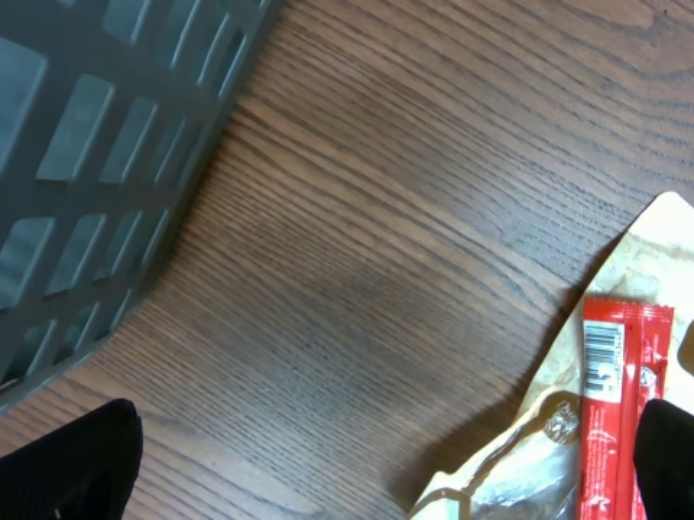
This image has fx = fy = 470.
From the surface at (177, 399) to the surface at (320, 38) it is 19.3 centimeters.
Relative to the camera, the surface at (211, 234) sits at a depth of 23.7 centimeters.
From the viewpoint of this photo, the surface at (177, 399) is 24.8 centimeters away.
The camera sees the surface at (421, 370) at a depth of 22.7 centimeters.
